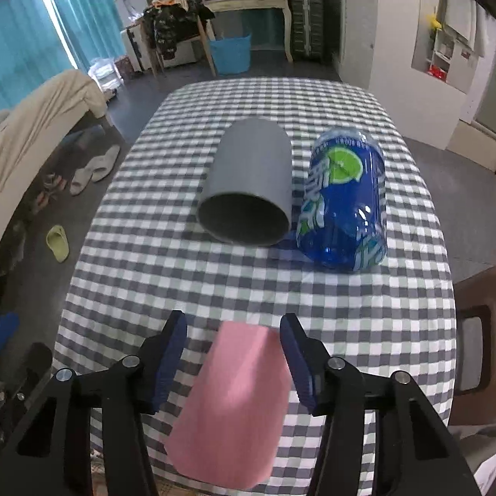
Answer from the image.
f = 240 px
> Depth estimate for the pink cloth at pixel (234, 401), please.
Close to 10.0 centimetres.
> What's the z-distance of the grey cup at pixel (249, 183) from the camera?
It's 14.7 centimetres away.
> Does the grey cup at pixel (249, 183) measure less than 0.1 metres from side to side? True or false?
True.
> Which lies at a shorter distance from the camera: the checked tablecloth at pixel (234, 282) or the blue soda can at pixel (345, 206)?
I'd say the blue soda can.
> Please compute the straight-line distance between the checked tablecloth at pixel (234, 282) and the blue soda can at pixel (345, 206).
Roughly 10.5 centimetres.
